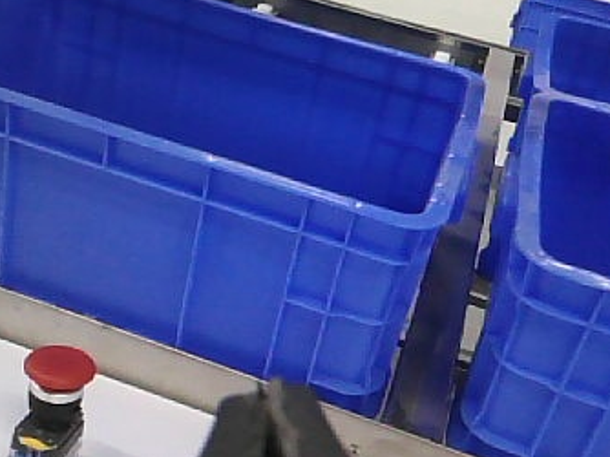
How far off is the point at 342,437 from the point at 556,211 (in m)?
0.339

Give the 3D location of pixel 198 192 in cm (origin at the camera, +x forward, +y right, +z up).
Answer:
(55.7, -6.7, 2.2)

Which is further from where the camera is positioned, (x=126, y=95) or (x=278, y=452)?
(x=126, y=95)

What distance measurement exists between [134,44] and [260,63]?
0.127m

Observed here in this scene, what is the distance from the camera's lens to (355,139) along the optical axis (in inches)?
33.04

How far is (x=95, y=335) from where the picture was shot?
615 millimetres

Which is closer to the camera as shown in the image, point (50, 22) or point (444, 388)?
point (444, 388)

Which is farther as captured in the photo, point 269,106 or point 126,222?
point 269,106

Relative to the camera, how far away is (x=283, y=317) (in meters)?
0.582

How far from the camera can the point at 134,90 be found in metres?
0.871

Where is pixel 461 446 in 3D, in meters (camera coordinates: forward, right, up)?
(0.594, 0.101, -0.141)

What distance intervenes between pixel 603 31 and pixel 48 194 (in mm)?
721

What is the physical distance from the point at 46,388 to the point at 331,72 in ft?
1.465

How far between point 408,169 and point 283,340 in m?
0.298

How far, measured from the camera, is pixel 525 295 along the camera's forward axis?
1.759ft

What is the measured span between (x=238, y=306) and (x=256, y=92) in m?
0.312

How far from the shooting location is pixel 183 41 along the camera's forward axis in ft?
2.764

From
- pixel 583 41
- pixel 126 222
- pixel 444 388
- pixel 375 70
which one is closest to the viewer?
pixel 126 222

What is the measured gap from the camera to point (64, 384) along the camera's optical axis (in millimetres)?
471

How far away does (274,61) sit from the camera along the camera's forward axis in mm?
830

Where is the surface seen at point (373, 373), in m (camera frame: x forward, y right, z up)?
(0.595, 0.045, -0.095)

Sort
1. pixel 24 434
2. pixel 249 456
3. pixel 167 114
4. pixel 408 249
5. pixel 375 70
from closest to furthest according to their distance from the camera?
pixel 249 456, pixel 24 434, pixel 408 249, pixel 375 70, pixel 167 114

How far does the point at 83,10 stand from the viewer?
854 mm
